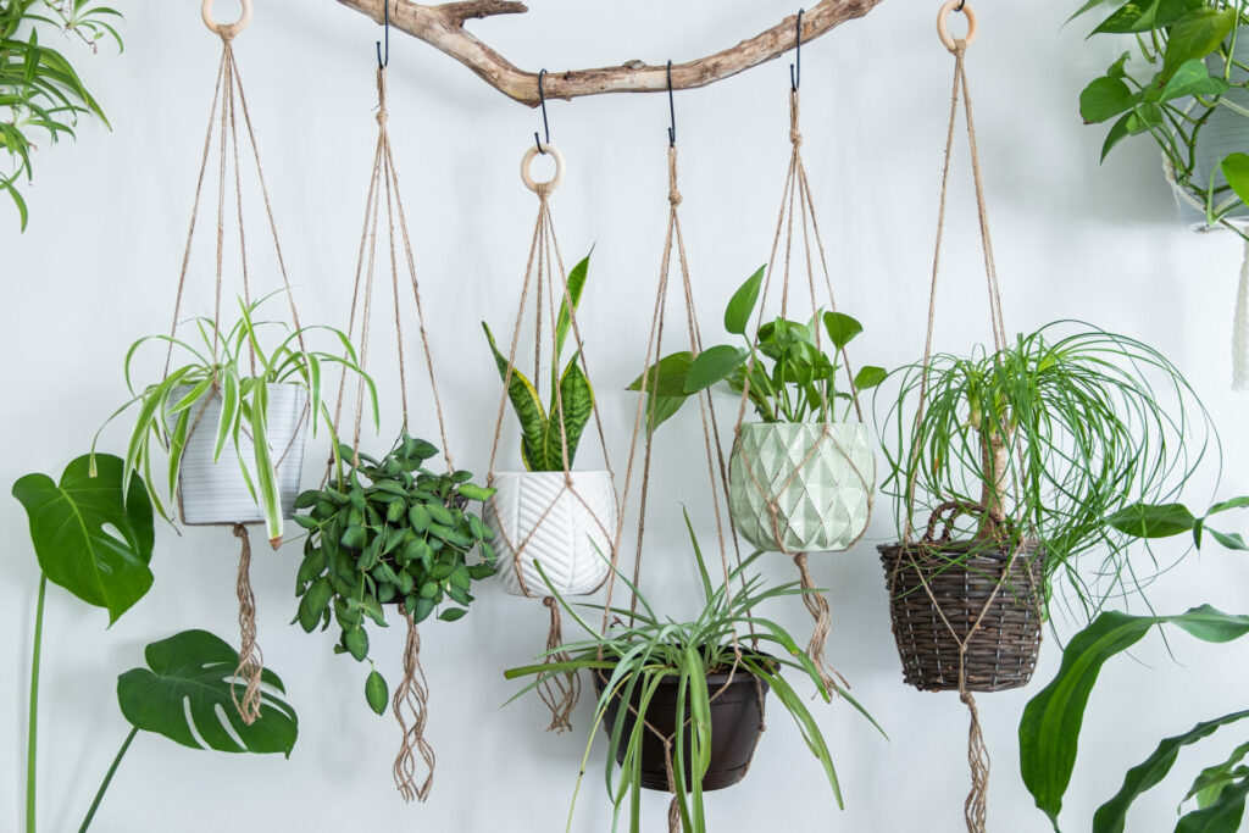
### Teleop here, how wide is the white geometric patterned pot at pixel [800, 484] so I can set the jaws in metres? A rough figure will do.
0.14 m

### Can you estimate how wide the woven wicker basket actually is in metres? A rough figure will do.
0.16 m

### Measure the width of the jute rope hanger at pixel [361, 318] from the image. Use metres. A rough figure will do.
0.11 m

### Could you tell me whether the dark brown plastic pot at pixel [723, 725] would fit into a gap 0.062 m wide?
no

### Please tell me how long the twisted rope tassel at pixel [248, 636] is. Use metres. A rough figure will do.
0.19 m

### What depth would a depth sensor at the camera report for the white geometric patterned pot at pixel [800, 484] in metres? A rough figure will do.
1.17 m

